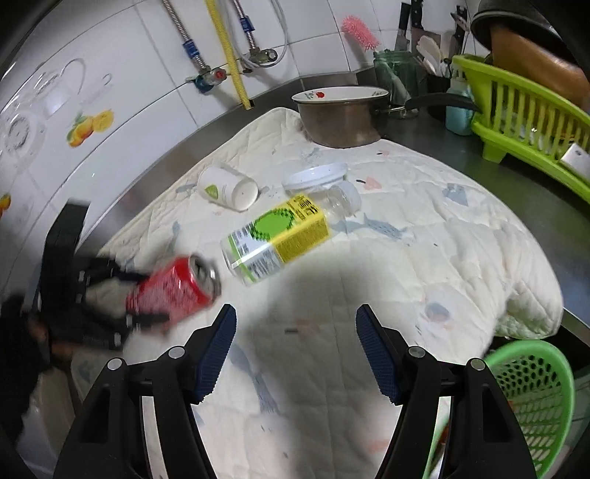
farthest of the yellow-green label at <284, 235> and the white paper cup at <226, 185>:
The white paper cup.
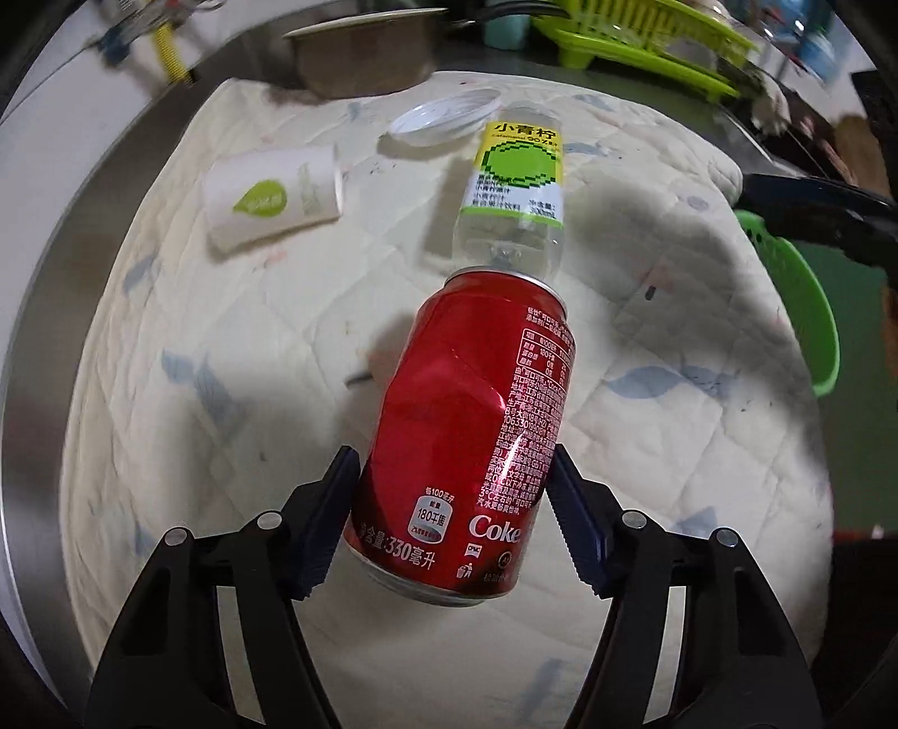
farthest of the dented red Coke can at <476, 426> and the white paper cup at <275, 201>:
The white paper cup.
